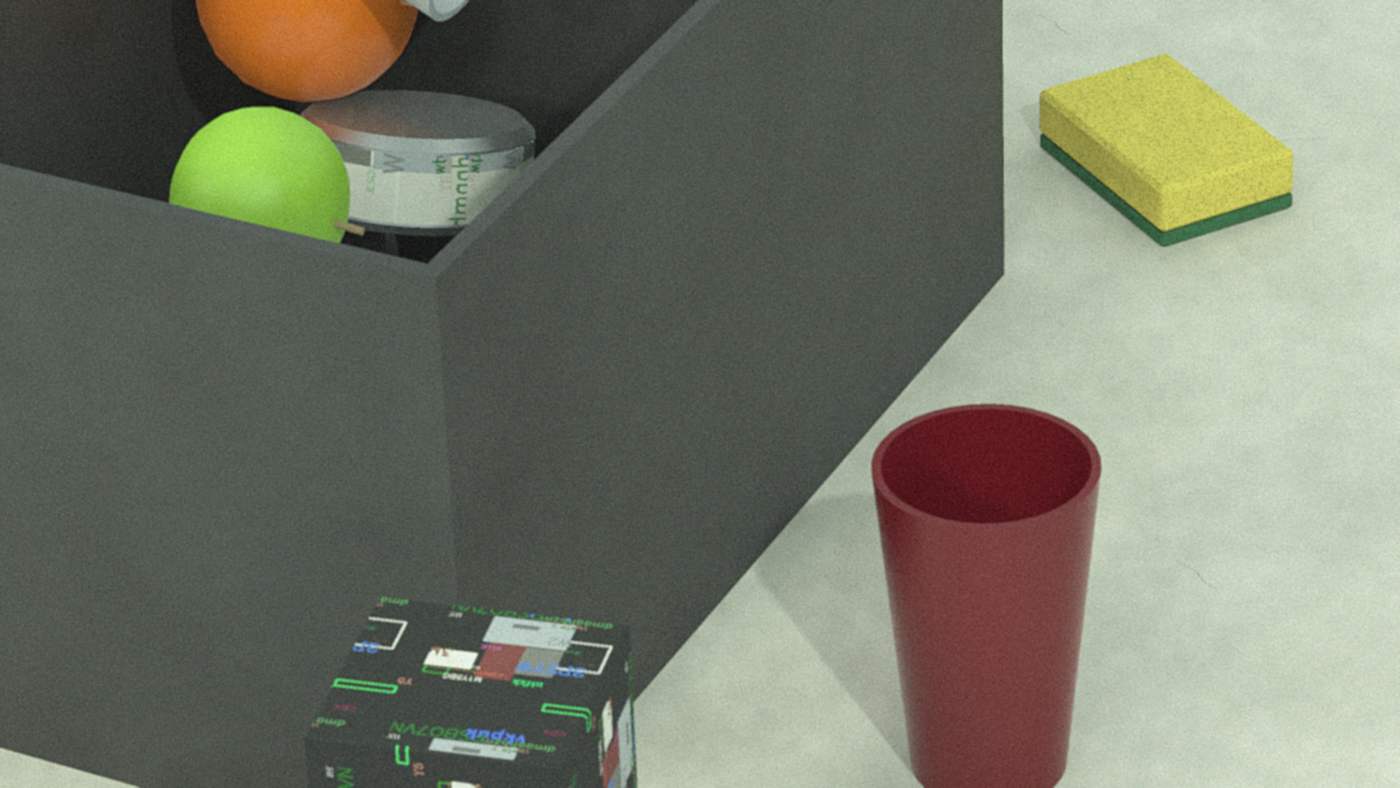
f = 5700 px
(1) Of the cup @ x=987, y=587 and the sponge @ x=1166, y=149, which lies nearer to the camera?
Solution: Checking the cup @ x=987, y=587 against the sponge @ x=1166, y=149, the one with less depth is the cup.
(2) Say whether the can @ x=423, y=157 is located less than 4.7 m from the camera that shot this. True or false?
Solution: True.
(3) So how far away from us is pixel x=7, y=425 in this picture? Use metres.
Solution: The camera is separated from pixel x=7, y=425 by 1.77 m.
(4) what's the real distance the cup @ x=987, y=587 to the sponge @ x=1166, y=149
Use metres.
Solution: The Euclidean distance from the cup @ x=987, y=587 to the sponge @ x=1166, y=149 measures 0.39 m.
